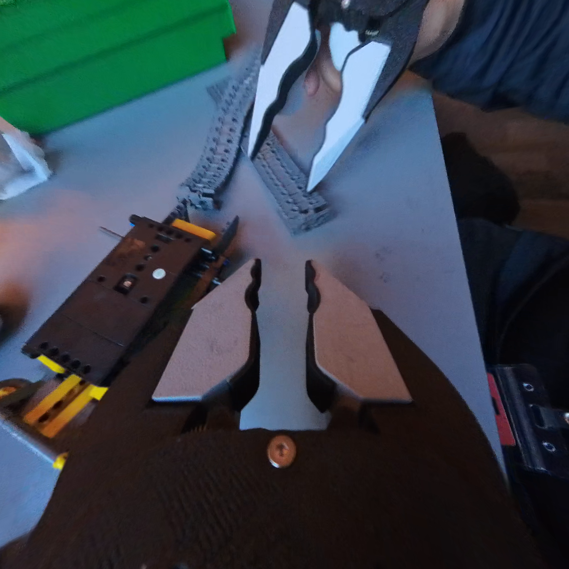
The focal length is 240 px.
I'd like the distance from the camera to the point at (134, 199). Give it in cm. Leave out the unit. 24.9
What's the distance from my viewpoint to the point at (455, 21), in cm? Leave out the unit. 19.0
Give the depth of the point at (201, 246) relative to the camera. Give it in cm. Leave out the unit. 16.7
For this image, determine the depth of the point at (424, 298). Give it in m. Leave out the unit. 0.185
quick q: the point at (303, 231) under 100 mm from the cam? no
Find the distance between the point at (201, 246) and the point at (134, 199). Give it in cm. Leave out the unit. 14.3
